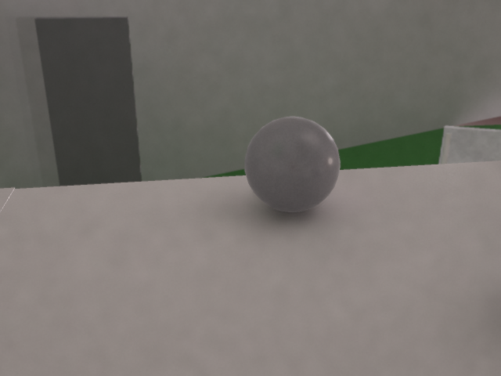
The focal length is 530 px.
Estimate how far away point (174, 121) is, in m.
3.822
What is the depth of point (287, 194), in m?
0.223
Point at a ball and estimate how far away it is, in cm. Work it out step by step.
Location: (292, 164)
Edges: (245, 164), (340, 164)
Size in pixels = 340 - 245 = 95 px
Physical size ≈ 4.1 cm
Distance from the camera = focal length * physical size / size in pixels = 530 * 4.1 / 95 = 22.9 cm
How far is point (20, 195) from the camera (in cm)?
26.0
